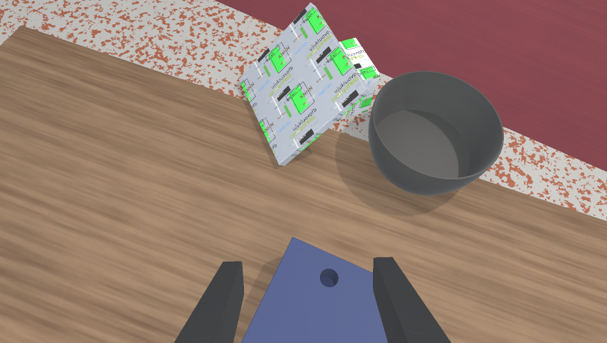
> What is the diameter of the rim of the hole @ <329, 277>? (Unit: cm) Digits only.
1.4
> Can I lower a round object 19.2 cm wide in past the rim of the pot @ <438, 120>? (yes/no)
no
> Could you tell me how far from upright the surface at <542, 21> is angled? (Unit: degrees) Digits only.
0
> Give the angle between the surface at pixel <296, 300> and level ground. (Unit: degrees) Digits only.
0
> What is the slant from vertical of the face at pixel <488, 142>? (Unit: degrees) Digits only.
8
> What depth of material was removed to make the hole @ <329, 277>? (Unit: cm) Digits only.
2.3
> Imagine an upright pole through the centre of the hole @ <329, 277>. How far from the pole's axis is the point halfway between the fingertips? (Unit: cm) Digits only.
5.9
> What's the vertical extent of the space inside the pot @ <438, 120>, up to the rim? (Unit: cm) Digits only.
4.9
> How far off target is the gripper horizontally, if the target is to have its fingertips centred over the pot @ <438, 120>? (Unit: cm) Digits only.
23.6
